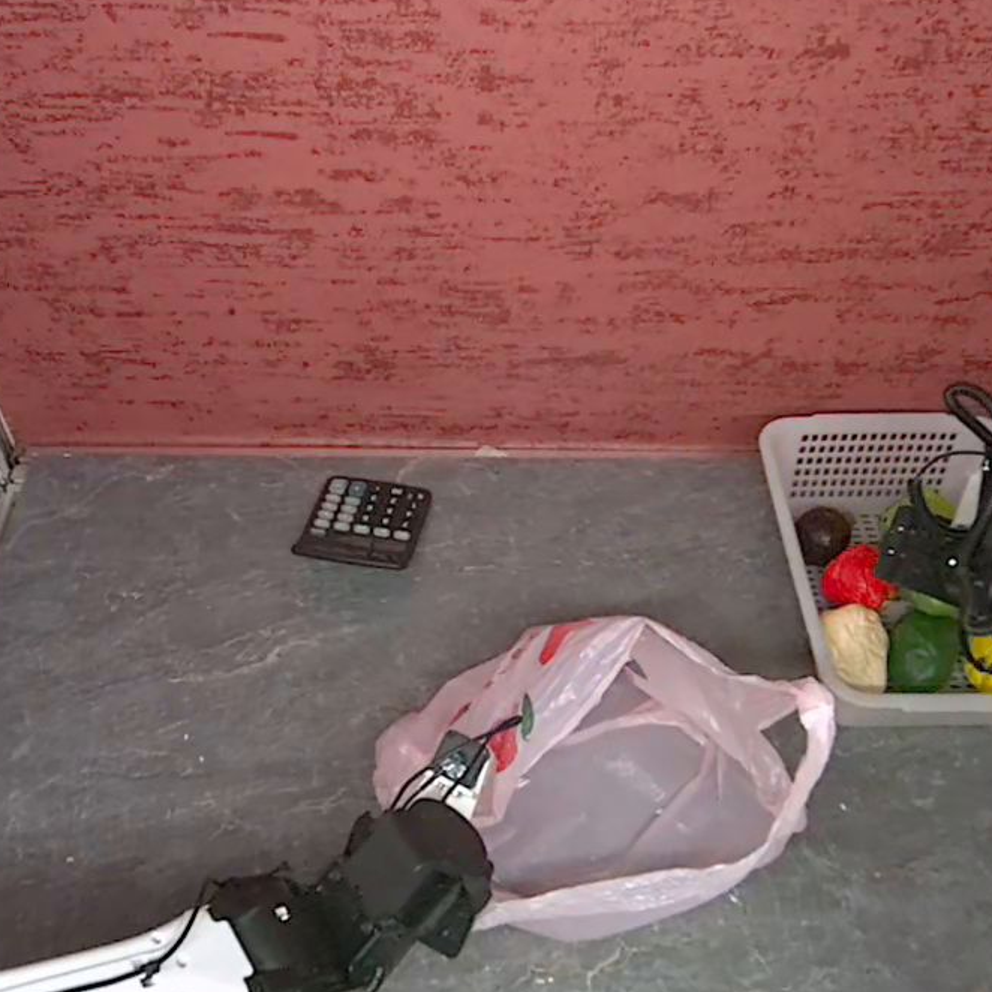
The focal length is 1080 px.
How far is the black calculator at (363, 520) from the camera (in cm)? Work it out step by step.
Real span: about 12.6 cm
Endpoints: (305, 512), (421, 527)
Span in the image = sqrt((421 - 305)^2 + (527 - 512)^2) = 117 px
Distance from the camera = focal length * real span / span in the image = 1080 * 12.6 / 117 = 116.3 cm
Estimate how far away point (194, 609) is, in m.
1.104
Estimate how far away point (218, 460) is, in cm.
123.5
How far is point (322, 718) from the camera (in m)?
1.019
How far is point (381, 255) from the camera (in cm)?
106.4
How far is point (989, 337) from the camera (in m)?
1.158
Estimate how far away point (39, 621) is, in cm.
109.6
